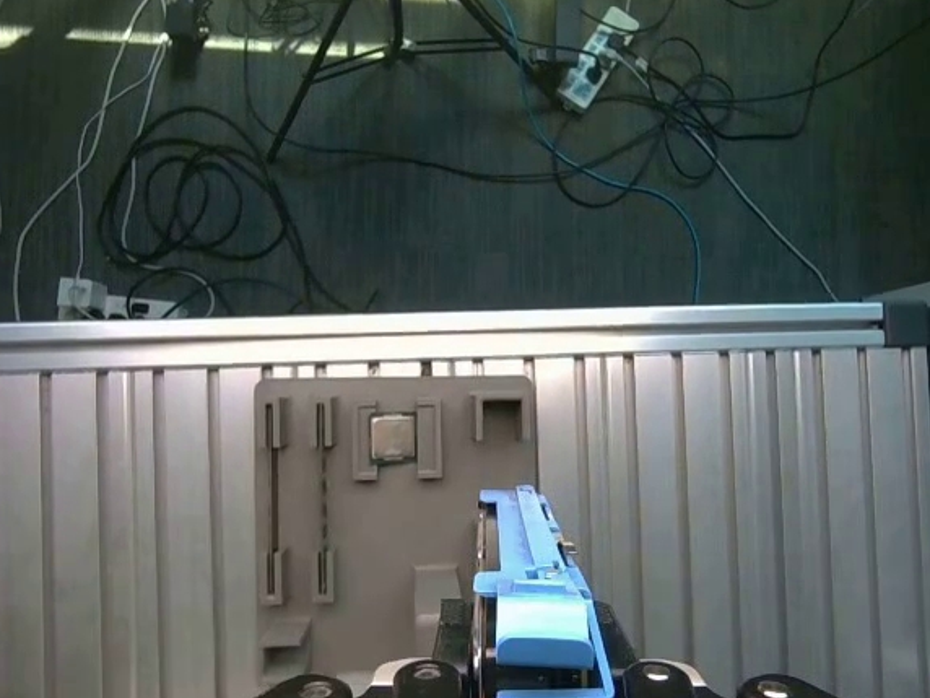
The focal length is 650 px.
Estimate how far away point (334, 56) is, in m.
1.34
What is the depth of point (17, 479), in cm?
46.2
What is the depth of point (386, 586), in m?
0.48
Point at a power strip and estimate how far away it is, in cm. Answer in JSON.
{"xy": [581, 85], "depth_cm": 139.0}
